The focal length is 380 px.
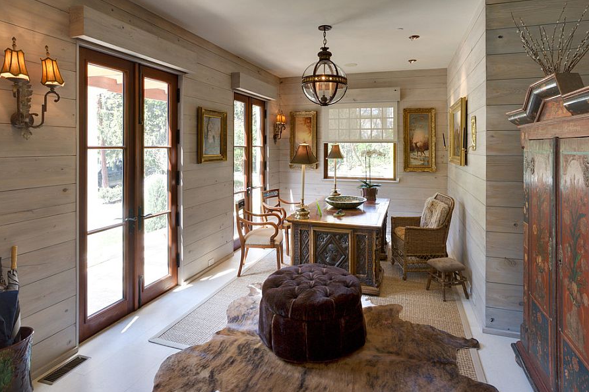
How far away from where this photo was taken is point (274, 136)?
6.45 metres

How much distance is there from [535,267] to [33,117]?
3208 mm

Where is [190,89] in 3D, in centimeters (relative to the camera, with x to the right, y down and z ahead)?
(-112, -114, 406)

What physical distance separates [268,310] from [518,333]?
2005mm

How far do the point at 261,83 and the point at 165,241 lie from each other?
2869 millimetres

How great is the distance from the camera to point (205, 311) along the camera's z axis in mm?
3442

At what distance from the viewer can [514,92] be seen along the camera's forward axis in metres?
2.92

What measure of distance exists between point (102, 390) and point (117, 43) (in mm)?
2433

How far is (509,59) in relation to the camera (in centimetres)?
292

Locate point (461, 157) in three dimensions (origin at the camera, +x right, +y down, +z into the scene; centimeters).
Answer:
(181, -41, 412)

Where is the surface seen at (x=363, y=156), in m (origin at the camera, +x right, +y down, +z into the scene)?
(1.16, -0.67, 6.45)

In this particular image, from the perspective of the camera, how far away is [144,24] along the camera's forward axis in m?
3.39

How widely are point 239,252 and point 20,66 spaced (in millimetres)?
3685

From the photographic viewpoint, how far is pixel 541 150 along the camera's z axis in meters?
2.14

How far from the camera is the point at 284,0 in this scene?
10.6 ft

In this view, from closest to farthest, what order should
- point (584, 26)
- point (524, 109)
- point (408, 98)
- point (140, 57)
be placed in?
point (524, 109)
point (584, 26)
point (140, 57)
point (408, 98)

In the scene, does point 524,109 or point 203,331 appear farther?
point 203,331

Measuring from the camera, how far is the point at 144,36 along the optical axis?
3.22 metres

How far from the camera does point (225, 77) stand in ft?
15.7

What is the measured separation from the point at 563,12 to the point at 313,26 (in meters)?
2.13

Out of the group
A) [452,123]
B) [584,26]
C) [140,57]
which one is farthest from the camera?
[452,123]

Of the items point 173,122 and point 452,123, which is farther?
point 452,123

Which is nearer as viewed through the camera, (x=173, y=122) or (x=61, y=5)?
(x=61, y=5)
